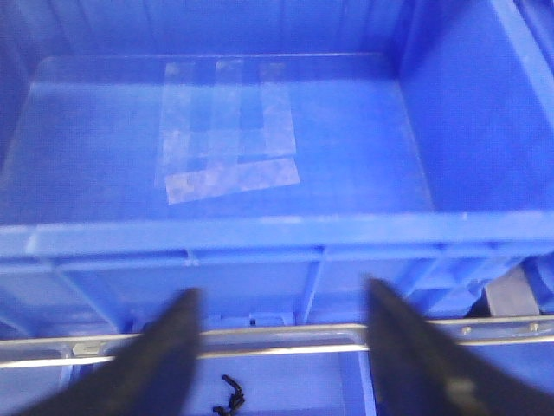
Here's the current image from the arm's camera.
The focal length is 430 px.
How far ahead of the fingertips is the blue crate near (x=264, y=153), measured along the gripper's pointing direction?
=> 12.4 in
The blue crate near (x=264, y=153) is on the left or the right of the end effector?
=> left
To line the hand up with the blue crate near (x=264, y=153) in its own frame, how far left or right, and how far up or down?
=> 0.6 in left, 1.4 in down
